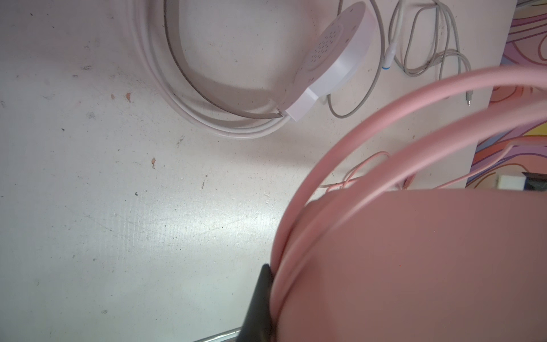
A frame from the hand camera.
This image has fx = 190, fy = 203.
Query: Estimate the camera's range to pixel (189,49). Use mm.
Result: 201 mm
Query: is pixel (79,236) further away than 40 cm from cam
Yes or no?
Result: no
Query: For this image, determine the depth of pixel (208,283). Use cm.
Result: 26.1 cm
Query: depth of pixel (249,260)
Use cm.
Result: 28.3 cm
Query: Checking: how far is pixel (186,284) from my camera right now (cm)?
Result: 24.8 cm
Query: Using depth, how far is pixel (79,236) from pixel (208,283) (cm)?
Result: 15.1 cm
